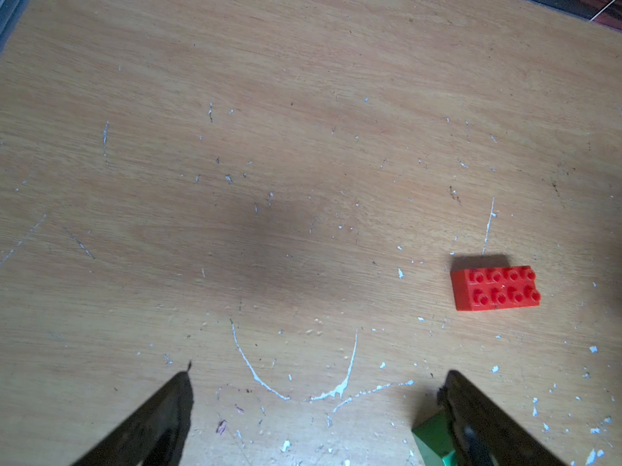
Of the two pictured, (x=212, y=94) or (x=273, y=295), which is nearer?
(x=273, y=295)

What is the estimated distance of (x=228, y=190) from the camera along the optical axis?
221mm

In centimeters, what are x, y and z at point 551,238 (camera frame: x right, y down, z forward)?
(23.7, 0.5, 25.7)

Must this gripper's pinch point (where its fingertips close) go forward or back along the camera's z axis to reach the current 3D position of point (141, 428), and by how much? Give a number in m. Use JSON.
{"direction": "back", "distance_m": 0.026}

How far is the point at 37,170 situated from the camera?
0.663ft

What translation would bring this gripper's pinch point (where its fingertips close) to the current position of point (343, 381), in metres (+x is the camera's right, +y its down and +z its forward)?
(0.025, 0.055, 0.105)

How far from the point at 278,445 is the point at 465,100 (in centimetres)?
35.0

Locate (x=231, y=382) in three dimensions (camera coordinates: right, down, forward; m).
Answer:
(-0.058, 0.102, 0.188)

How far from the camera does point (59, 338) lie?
179 mm

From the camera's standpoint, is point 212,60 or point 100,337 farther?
point 212,60

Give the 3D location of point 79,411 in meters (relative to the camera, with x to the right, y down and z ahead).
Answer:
(-0.153, 0.110, 0.171)

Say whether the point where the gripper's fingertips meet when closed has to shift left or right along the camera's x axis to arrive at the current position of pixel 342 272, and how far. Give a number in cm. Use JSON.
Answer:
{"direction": "right", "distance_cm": 2.6}

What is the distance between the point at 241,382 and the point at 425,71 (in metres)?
0.332

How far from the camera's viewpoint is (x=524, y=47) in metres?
0.319

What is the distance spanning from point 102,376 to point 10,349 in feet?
0.201

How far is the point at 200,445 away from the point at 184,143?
21.5 centimetres

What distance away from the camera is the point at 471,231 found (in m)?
0.246

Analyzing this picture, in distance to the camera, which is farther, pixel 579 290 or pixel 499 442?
pixel 579 290

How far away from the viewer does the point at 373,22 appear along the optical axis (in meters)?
0.292

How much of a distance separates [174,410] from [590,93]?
495mm

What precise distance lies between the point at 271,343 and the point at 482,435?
151 mm

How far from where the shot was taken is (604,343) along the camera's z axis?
0.240 metres

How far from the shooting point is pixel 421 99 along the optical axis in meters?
0.276

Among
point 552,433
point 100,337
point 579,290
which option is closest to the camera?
point 100,337

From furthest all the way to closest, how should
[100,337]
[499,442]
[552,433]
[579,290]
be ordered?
1. [579,290]
2. [552,433]
3. [100,337]
4. [499,442]

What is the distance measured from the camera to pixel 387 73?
0.910 ft

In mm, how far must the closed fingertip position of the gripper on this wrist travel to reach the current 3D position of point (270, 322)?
112
